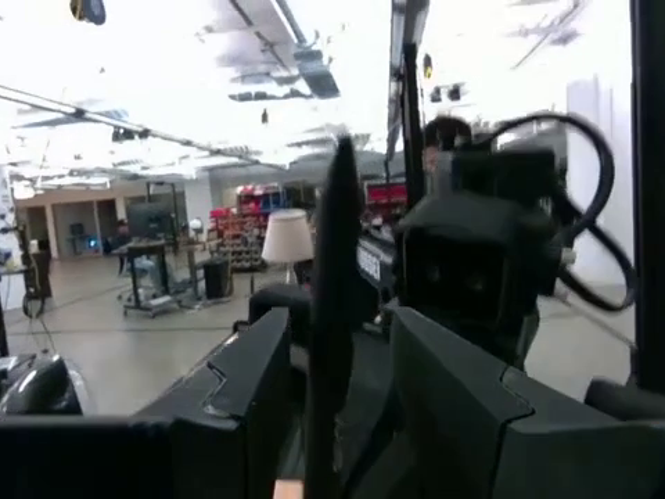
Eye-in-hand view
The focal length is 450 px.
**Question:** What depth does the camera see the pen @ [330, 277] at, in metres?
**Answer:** 0.089

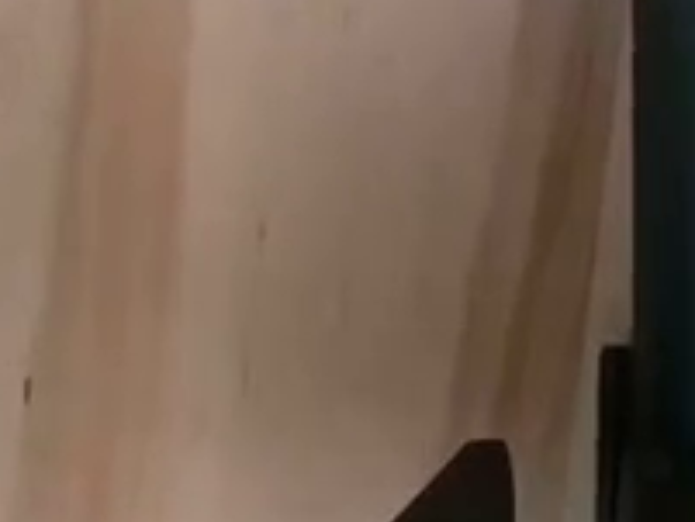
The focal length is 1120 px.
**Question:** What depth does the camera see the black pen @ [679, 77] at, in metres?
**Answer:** 0.095

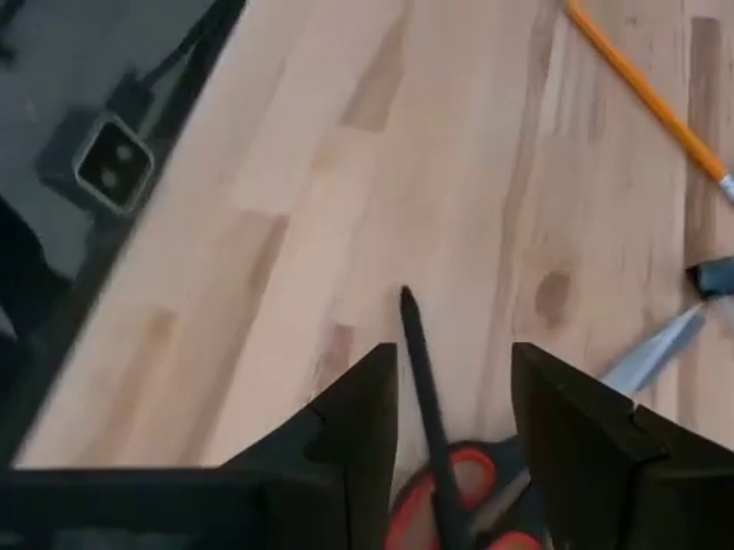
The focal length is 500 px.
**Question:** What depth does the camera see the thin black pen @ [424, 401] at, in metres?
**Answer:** 0.238

